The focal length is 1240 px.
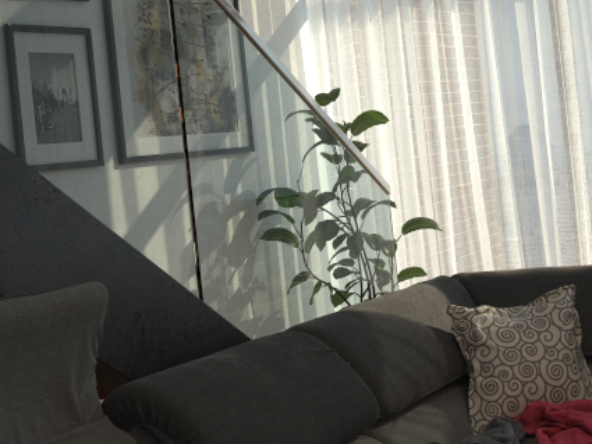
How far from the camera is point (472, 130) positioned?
17.7ft

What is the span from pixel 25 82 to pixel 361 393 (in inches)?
41.3

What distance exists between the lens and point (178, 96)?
10.3ft

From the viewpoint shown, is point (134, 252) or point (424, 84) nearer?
point (134, 252)

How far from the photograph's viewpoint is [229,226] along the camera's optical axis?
10.7ft

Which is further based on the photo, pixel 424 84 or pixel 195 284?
pixel 424 84

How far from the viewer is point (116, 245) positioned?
2.83m

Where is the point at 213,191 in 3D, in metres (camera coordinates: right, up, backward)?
(-0.21, 0.08, -3.22)

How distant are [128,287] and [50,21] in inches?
24.1

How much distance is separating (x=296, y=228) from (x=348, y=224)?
0.30m

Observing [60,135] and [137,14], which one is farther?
[137,14]

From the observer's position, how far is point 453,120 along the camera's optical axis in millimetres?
5515

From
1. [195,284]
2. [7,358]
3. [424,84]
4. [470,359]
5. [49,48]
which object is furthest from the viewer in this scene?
[424,84]

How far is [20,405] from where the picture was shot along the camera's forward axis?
242cm

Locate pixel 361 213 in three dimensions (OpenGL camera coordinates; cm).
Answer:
(20, 3, -387)

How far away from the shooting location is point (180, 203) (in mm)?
3106

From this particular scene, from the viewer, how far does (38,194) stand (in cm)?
264

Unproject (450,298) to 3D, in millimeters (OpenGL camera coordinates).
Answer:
(458, -228, -3670)

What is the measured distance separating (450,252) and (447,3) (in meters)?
1.14

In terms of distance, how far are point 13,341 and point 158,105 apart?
2.84 feet

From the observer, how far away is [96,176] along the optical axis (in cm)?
286

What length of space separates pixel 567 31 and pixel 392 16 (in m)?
0.81

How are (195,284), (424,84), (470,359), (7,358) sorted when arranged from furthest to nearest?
(424,84) → (470,359) → (195,284) → (7,358)
